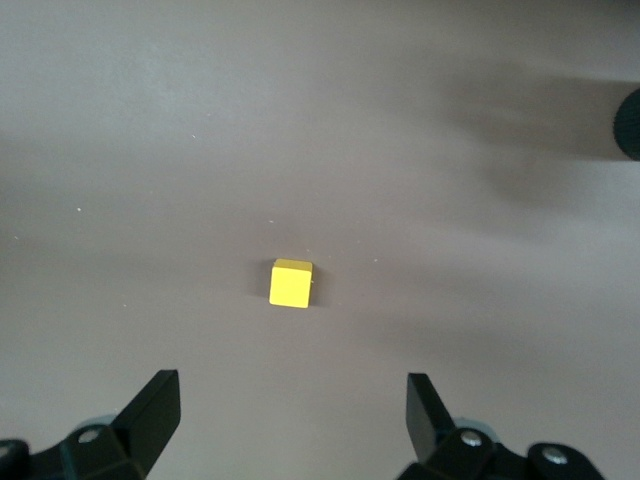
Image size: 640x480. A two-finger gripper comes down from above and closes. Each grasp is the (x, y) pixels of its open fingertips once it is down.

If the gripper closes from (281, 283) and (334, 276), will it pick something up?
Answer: No

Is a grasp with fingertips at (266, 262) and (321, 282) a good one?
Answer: Yes

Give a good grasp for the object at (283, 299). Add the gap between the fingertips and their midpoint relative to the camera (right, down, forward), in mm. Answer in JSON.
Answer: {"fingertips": [[267, 278], [318, 283]], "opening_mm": 69, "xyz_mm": [-39, 52, 518]}

